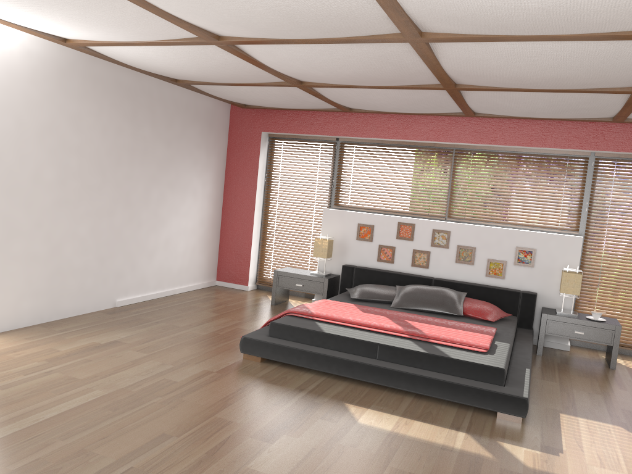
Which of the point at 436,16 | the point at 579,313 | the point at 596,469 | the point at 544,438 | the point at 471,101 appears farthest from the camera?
the point at 579,313

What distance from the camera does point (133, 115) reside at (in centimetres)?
561

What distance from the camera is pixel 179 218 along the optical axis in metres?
6.54

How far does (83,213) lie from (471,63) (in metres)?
3.69

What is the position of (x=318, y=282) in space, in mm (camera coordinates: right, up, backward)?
(32, -530, -6310)

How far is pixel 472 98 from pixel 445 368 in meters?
2.44

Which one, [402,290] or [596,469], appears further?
[402,290]

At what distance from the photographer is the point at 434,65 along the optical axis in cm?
385

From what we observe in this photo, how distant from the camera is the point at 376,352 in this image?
4142 mm

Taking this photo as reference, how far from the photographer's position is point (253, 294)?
7.11 meters

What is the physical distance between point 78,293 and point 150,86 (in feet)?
7.47

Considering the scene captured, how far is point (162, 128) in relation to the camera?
6054 mm

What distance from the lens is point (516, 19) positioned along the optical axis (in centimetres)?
266

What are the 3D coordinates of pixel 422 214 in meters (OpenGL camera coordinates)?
(1.27, 0.27, -6.54)

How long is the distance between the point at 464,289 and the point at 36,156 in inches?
172

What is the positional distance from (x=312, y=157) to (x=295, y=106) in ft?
3.24

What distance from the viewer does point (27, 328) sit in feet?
15.4

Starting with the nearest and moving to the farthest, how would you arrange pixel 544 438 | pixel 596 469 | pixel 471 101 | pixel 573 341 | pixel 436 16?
pixel 436 16, pixel 596 469, pixel 544 438, pixel 471 101, pixel 573 341

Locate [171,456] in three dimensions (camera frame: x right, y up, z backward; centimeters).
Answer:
(-73, -111, -278)

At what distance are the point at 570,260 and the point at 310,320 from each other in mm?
2927

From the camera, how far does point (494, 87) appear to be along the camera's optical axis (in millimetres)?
4404

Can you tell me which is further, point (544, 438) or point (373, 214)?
point (373, 214)

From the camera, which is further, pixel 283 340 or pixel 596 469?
pixel 283 340
